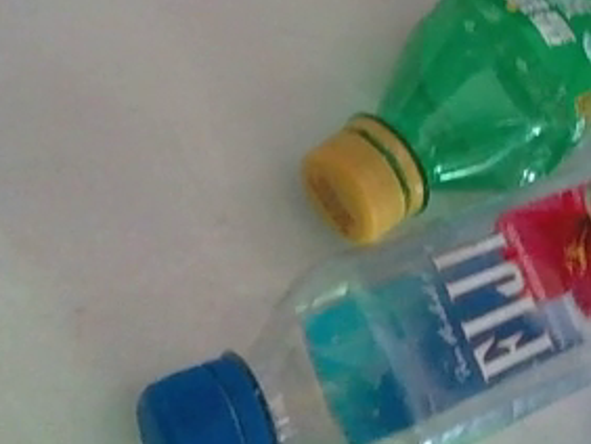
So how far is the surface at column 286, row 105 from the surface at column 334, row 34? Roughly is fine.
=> Approx. 3 centimetres
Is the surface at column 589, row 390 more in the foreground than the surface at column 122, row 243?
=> No
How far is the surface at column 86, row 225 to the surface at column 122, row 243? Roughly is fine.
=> Approx. 1 centimetre
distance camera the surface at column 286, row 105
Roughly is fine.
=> Approx. 25 centimetres
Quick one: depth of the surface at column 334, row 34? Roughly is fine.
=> Approx. 26 centimetres
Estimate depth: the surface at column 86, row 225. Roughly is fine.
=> Approx. 22 centimetres
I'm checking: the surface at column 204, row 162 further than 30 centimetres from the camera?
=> No
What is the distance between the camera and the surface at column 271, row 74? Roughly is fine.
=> Approx. 25 centimetres
